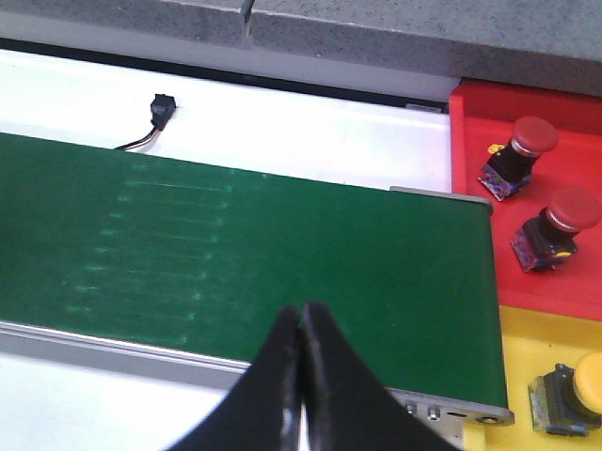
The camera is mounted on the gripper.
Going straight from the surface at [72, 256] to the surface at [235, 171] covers 129mm.
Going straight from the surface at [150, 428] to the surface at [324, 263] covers 165mm.
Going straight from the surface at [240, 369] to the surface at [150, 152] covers 263mm.
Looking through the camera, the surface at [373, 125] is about 496mm away.
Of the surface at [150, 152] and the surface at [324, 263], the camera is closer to the surface at [324, 263].
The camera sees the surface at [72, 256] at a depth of 314mm.
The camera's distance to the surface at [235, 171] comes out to 361mm.
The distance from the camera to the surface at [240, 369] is 281mm.
